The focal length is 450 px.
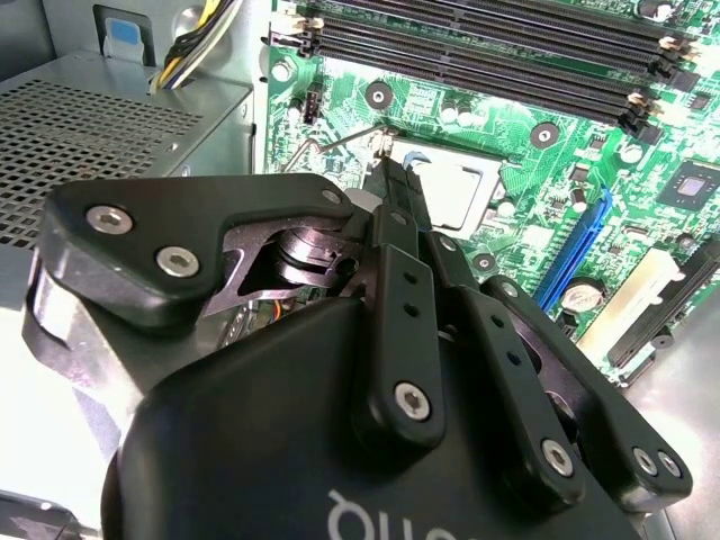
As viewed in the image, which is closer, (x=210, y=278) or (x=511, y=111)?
(x=210, y=278)

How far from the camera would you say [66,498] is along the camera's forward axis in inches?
6.42

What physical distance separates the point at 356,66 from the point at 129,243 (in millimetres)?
147

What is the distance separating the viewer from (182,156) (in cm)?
15.6

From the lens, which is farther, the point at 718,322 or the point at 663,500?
the point at 718,322

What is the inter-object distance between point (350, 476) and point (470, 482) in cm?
2.1

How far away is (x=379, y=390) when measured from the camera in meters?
0.068

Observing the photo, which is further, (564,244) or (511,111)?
(564,244)

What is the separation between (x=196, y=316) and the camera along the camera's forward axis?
0.251 feet

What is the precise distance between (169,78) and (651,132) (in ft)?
0.647

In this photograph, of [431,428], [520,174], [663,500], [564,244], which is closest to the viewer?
[431,428]

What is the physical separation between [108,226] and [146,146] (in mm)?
98

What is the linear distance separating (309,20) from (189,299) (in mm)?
141

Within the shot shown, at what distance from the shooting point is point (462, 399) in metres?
0.086

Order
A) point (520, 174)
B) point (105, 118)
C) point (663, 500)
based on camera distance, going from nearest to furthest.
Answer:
point (663, 500)
point (105, 118)
point (520, 174)

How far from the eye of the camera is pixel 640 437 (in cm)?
9.7

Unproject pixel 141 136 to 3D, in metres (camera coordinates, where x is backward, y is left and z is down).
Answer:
(-0.162, 0.079, -0.048)

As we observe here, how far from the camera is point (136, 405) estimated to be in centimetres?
6.4

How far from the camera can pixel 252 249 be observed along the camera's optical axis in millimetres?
104

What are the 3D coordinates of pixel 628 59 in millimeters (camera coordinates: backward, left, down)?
(-168, -103, -80)

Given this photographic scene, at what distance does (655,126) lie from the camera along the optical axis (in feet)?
0.560

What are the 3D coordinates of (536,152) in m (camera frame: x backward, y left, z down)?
(-0.202, -0.081, -0.053)

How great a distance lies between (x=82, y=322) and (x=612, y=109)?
0.647 feet
